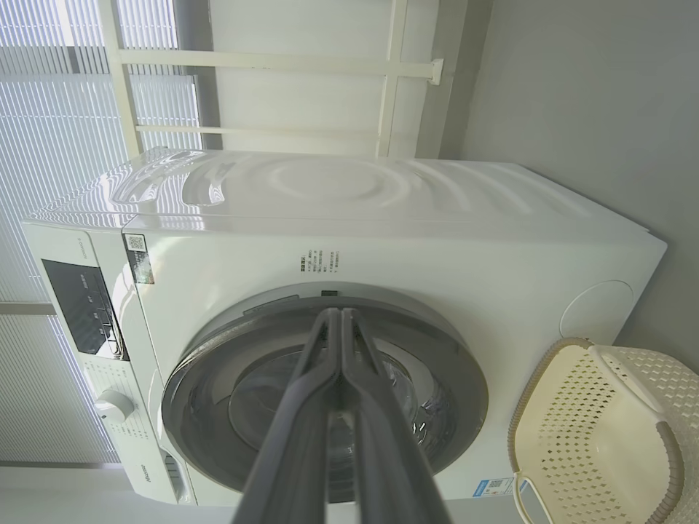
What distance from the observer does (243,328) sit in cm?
40.2

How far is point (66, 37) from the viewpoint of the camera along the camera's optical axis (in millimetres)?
954

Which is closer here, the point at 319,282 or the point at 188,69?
the point at 319,282

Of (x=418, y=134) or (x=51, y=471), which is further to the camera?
(x=51, y=471)

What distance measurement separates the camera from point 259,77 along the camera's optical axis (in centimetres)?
102.5

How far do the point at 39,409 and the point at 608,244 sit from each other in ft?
7.386

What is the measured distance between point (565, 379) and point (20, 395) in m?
2.158

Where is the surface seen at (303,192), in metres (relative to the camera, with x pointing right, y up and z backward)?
(-0.068, 0.101, -0.513)

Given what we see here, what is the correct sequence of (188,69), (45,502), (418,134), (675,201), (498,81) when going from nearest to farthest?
(675,201)
(498,81)
(188,69)
(418,134)
(45,502)

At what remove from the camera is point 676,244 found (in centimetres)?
46.3

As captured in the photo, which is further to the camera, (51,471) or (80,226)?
(51,471)

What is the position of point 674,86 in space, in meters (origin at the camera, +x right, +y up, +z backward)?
(0.423, 0.228, -0.462)

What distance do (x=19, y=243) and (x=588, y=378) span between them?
174.2cm

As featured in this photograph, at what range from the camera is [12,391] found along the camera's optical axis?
4.960 ft

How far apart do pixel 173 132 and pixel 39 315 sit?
0.982m

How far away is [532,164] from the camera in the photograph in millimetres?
753

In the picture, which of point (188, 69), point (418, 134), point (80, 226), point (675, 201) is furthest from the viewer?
point (418, 134)

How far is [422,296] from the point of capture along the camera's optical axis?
1.500 feet

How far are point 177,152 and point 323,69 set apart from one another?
1.834 feet

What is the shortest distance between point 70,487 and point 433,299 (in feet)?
7.304

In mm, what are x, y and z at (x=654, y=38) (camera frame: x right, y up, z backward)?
(422, 309, -487)

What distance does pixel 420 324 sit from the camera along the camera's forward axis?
0.416 m

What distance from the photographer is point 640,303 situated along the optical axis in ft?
1.687
